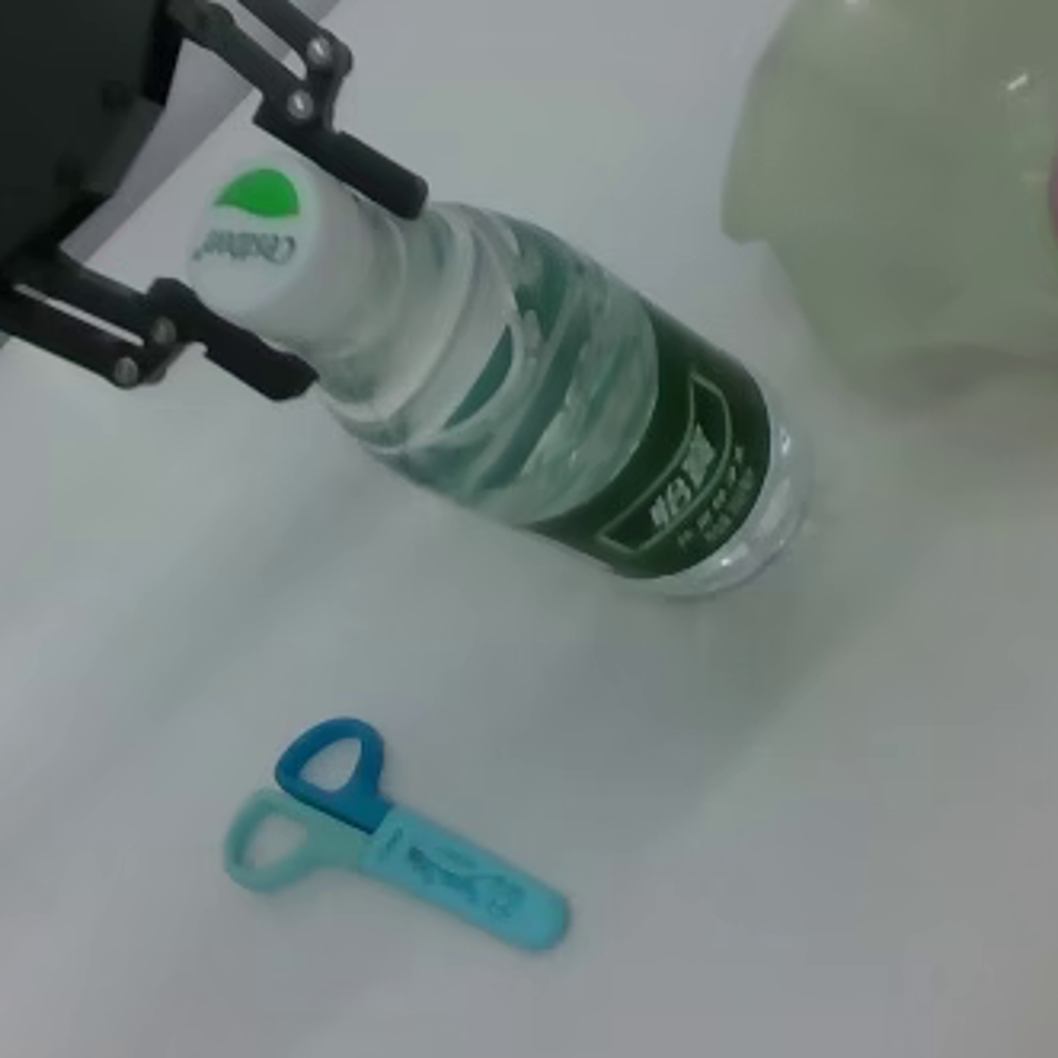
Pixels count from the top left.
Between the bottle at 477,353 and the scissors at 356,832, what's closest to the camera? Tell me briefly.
The bottle is nearer the lens.
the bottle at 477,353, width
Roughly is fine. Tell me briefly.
6 cm
